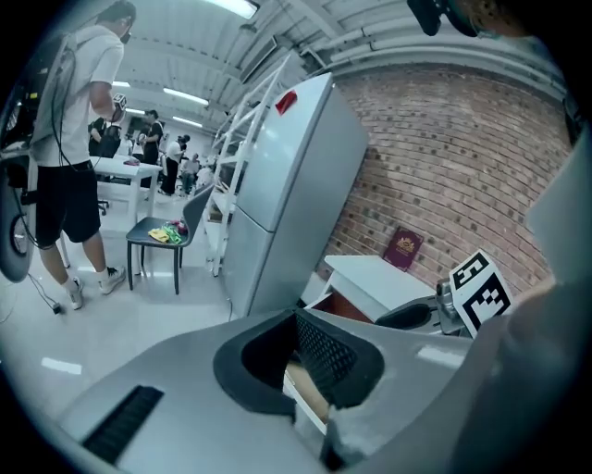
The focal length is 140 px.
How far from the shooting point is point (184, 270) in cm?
101.4

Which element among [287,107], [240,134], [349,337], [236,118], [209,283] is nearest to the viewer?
[349,337]

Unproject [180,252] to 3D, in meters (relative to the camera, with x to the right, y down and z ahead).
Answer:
(-0.968, 0.119, 0.992)

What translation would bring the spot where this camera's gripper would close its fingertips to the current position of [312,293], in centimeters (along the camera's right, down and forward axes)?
(13.4, 41.0, 100.2)

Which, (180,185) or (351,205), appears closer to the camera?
(351,205)

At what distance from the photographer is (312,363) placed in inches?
2.89

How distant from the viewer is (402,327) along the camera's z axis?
184 millimetres

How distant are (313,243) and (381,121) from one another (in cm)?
108.5

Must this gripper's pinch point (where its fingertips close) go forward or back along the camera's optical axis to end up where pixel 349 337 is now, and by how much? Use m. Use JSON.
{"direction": "back", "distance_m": 0.051}

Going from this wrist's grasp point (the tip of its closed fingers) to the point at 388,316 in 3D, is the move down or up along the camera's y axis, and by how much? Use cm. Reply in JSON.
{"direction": "down", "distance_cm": 8.1}

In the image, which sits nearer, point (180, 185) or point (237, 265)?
point (237, 265)

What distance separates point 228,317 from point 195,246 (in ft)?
3.170

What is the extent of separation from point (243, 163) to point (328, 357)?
43.76 inches

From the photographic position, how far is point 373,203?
85.7 centimetres

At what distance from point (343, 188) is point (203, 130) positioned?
18.377 feet

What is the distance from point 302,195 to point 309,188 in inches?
2.05

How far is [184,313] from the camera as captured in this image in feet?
2.300

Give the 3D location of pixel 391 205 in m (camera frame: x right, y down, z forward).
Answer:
(0.610, -0.210, 0.769)

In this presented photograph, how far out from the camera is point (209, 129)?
12.072ft

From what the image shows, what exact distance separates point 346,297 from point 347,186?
739 millimetres

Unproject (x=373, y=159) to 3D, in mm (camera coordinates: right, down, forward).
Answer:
(564, -569, 856)

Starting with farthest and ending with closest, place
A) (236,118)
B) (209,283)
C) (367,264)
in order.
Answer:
1. (236,118)
2. (209,283)
3. (367,264)

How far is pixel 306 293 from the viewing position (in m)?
1.145

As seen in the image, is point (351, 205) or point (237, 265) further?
point (351, 205)

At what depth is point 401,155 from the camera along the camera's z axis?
0.711m

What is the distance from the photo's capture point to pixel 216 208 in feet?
6.267

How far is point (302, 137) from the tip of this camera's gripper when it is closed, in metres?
0.645
